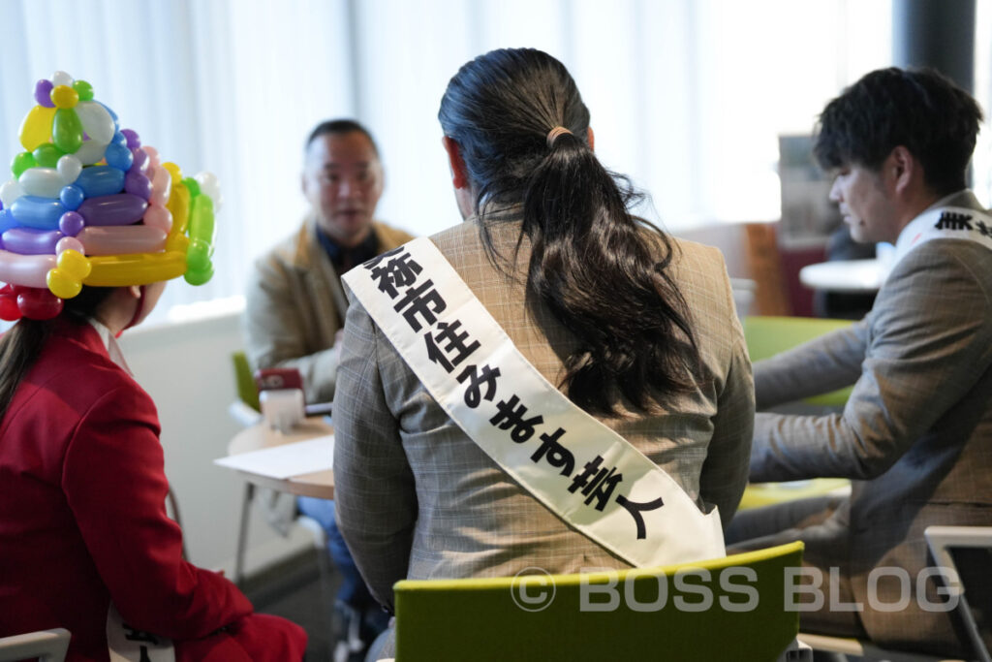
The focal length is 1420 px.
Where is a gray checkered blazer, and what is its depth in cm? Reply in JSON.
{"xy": [462, 487], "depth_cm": 181.8}
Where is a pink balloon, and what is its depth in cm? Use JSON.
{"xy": [123, 240], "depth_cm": 206.0}
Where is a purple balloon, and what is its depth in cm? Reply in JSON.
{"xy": [113, 209], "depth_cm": 206.1}
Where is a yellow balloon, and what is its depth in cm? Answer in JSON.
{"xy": [135, 269], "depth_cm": 207.3}
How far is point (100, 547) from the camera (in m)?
1.935
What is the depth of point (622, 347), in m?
1.799
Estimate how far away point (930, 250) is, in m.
2.153
